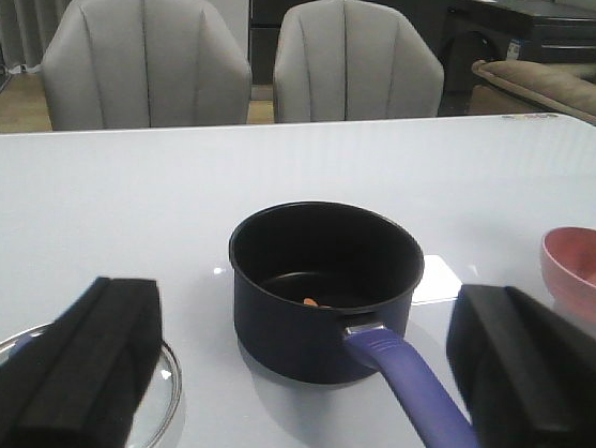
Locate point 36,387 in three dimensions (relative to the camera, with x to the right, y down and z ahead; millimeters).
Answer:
(-35, 22, 74)

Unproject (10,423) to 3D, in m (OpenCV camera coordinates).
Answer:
(-0.036, 0.025, 0.068)

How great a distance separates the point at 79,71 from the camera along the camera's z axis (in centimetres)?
120.5

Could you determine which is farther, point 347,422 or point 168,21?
point 168,21

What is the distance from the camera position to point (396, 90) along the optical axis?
1.430 meters

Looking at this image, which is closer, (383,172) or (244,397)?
(244,397)

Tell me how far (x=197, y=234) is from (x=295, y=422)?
0.928 feet

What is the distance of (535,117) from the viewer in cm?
111.3

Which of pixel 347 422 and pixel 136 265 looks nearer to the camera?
pixel 347 422

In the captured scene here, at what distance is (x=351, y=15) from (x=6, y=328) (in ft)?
3.980

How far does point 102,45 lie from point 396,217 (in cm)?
91.0

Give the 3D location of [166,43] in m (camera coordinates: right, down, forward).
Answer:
(-0.329, -0.451, 1.299)

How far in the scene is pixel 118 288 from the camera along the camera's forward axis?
9.7 cm

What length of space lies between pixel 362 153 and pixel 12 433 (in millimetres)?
834

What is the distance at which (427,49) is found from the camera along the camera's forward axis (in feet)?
4.550

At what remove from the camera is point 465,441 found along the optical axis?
10.98 inches

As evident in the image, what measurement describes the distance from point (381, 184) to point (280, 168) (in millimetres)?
155

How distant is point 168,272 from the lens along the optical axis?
21.96 inches

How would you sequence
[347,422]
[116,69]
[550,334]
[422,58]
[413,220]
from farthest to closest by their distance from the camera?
[422,58], [116,69], [413,220], [347,422], [550,334]

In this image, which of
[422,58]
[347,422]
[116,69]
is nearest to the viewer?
[347,422]

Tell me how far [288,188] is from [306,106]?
685 mm

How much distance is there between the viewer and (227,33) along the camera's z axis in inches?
51.22

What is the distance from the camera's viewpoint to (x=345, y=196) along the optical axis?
29.07 inches
